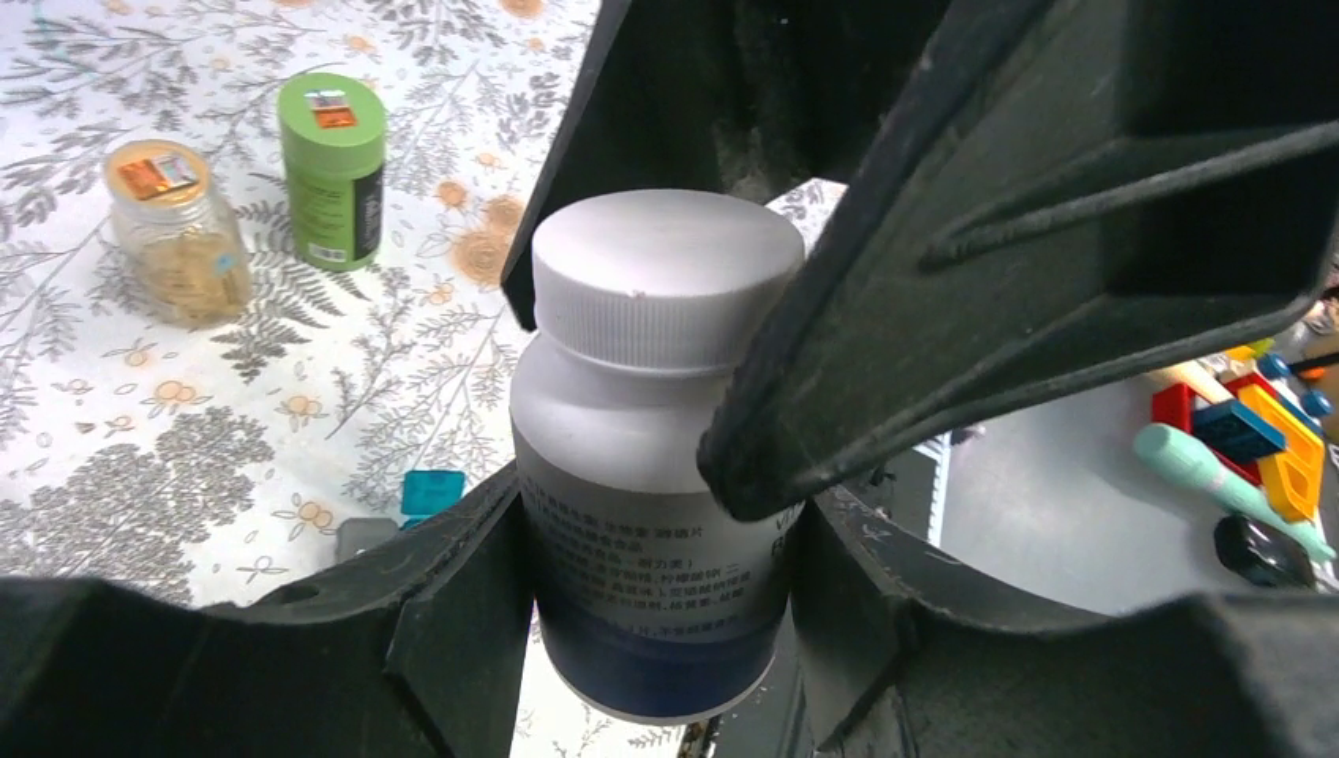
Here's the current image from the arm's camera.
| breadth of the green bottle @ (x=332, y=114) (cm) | 4.7 |
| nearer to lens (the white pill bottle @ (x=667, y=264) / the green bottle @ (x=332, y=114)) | white pill bottle |
